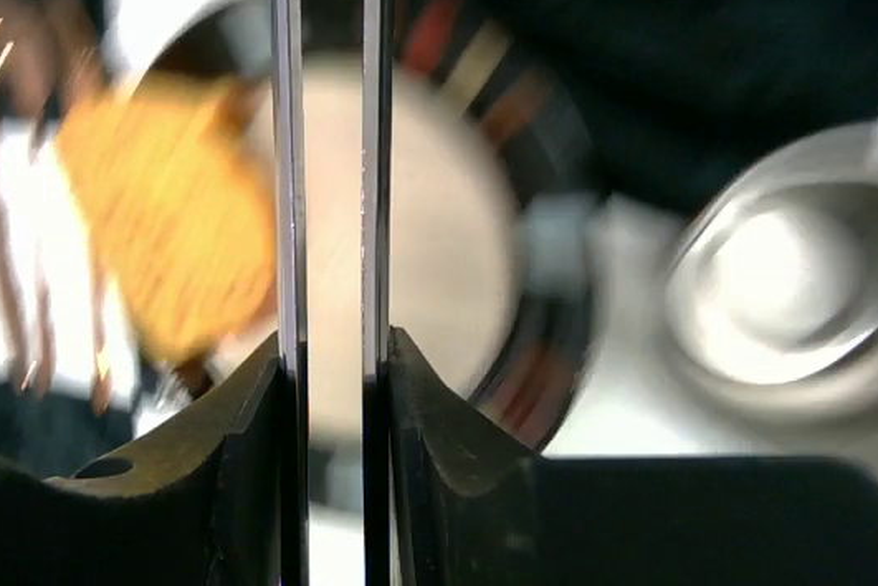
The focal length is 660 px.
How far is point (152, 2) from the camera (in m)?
0.29
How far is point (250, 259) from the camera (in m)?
0.26
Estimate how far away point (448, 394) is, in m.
0.10
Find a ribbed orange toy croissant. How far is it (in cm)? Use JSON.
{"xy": [171, 192], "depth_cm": 26.7}
